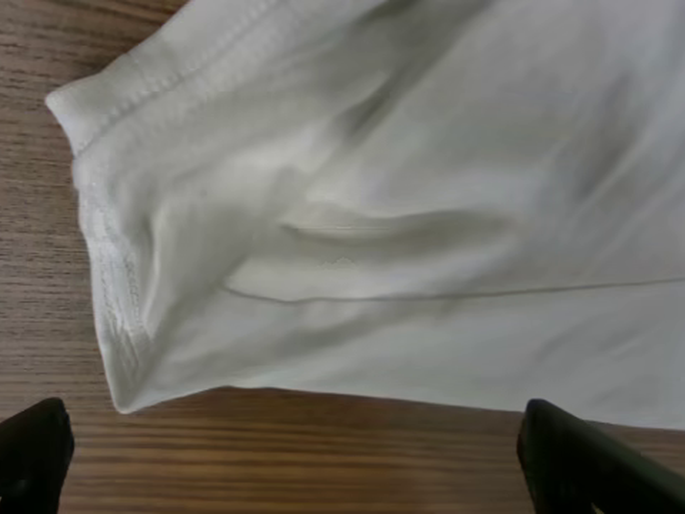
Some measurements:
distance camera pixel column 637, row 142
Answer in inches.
5.6 inches
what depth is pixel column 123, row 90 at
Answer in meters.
0.102 meters
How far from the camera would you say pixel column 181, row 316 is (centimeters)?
13.4 centimeters
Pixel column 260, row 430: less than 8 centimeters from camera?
no
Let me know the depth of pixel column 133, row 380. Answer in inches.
5.6 inches
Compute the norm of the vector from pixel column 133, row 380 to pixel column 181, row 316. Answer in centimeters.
2.9 centimeters
